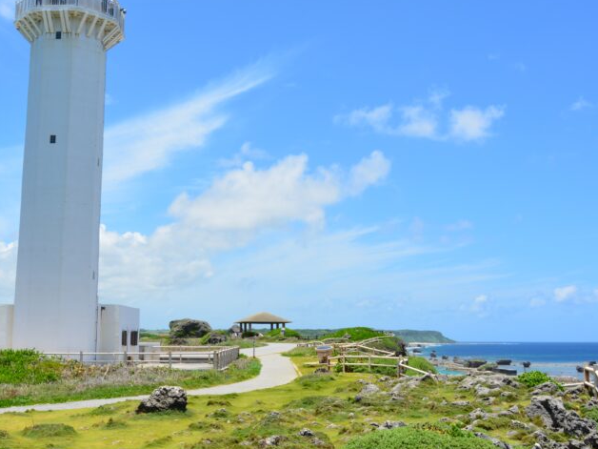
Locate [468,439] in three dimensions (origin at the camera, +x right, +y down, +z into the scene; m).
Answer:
(3.44, 4.42, 14.75)

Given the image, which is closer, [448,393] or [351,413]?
[351,413]

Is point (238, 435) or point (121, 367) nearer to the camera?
point (238, 435)

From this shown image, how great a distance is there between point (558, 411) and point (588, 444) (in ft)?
5.94

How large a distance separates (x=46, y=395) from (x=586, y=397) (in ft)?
63.2

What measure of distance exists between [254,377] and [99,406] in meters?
12.0

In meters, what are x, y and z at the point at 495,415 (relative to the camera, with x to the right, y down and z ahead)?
(5.49, 5.36, 20.27)

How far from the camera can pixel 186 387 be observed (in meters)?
28.9

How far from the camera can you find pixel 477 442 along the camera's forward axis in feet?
48.1

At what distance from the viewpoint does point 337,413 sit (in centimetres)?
2146

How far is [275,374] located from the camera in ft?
118

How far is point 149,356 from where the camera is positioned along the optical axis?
3762 cm

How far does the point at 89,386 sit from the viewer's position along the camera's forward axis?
27.3 m

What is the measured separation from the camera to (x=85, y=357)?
34256 mm

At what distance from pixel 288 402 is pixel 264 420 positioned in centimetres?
591

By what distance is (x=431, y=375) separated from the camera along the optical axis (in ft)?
95.1

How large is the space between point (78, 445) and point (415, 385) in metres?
14.3

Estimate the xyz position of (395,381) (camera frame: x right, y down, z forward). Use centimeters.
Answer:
(392, 645, 2908)

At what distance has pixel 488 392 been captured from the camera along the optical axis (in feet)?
80.3

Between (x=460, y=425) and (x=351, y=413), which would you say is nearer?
(x=460, y=425)

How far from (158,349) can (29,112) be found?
49.6 feet

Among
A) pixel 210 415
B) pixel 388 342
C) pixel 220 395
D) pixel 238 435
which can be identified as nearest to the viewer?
pixel 238 435

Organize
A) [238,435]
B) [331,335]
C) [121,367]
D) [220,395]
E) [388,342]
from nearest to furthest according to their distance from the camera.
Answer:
[238,435], [220,395], [121,367], [388,342], [331,335]
